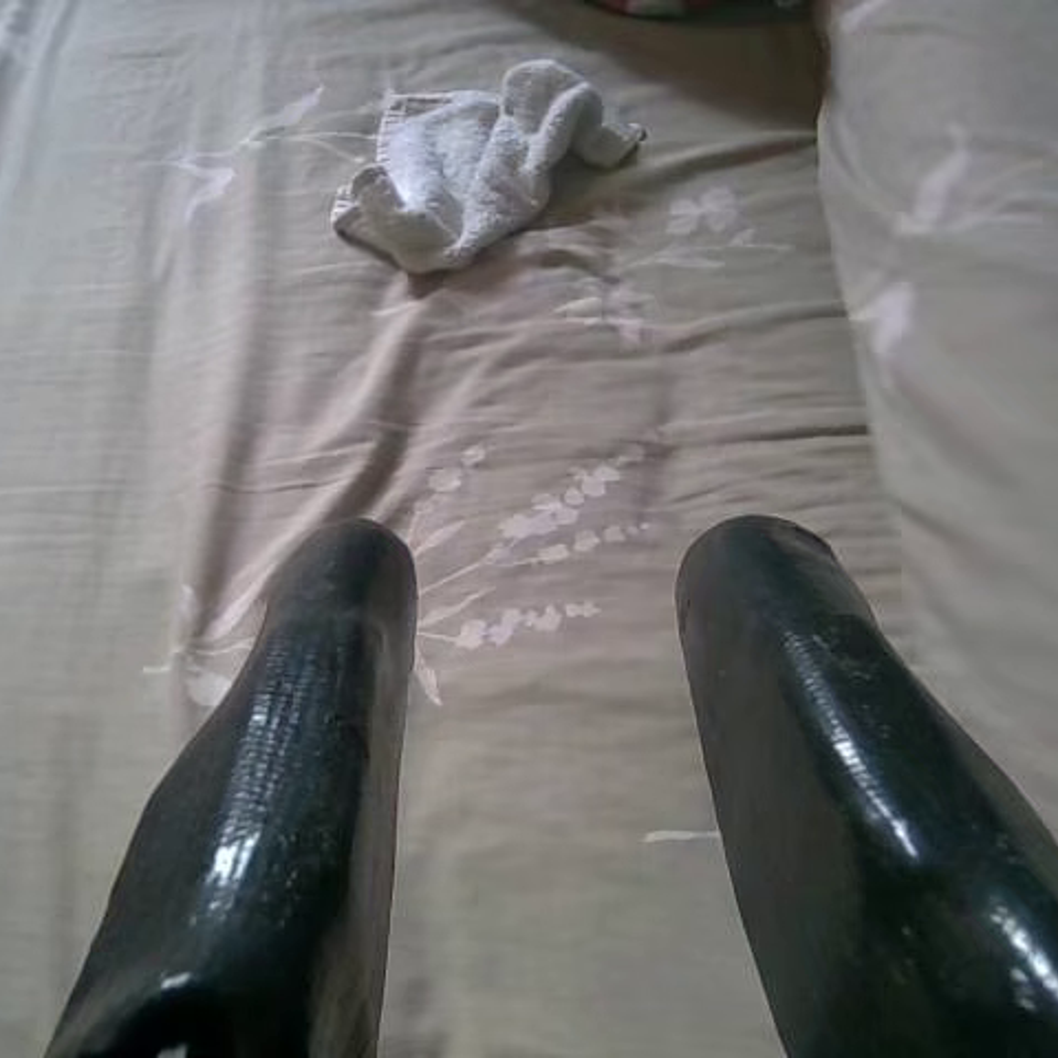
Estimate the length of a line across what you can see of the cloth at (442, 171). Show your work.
Physical span ≈ 18.3 cm
Edge pixels: (344, 237), (582, 78)
Span in the image = √((582 - 344)² + (237 - 78)²) = 286 px
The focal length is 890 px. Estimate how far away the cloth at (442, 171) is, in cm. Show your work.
Distance = focal length × physical span / span in the image = 890 × 18.3 / 286 = 56.9 cm
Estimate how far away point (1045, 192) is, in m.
0.359
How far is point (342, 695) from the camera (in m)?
0.067
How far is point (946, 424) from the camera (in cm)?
33.3
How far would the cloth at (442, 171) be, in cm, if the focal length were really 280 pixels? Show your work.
Distance = focal length × physical span / span in the image = 280 × 18.3 / 286 = 17.9 cm
